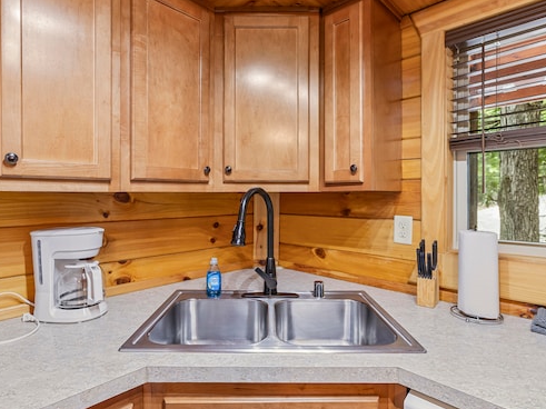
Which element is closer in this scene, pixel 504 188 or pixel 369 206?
pixel 504 188

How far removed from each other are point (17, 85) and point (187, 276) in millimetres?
1005

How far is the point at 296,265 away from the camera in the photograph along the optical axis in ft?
6.20

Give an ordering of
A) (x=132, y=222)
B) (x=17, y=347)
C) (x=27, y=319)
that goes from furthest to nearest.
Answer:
(x=132, y=222) > (x=27, y=319) > (x=17, y=347)

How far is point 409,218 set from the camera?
1486 millimetres

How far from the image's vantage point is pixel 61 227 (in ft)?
4.24

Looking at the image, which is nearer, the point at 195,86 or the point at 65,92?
the point at 65,92

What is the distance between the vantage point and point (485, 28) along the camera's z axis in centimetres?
128

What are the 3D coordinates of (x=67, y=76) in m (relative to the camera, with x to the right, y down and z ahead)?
(-0.57, -0.36, 1.01)

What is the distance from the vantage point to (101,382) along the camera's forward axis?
0.78 m

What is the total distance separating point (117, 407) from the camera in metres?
0.84

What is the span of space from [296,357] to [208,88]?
97 cm

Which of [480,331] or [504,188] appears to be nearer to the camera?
[480,331]

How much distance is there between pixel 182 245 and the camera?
1656mm

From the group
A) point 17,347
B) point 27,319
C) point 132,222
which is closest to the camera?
point 17,347

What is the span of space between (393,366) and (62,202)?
3.87 feet

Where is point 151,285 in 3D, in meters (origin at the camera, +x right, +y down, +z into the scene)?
(-0.51, 0.34, 1.54)

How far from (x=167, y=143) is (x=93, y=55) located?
34cm

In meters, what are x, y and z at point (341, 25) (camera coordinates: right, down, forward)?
(0.26, -0.67, 1.36)

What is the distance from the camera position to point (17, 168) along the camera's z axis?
0.93 meters

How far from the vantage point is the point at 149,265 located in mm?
1539

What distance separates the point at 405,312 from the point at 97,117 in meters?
1.16

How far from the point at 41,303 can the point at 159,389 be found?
0.52m
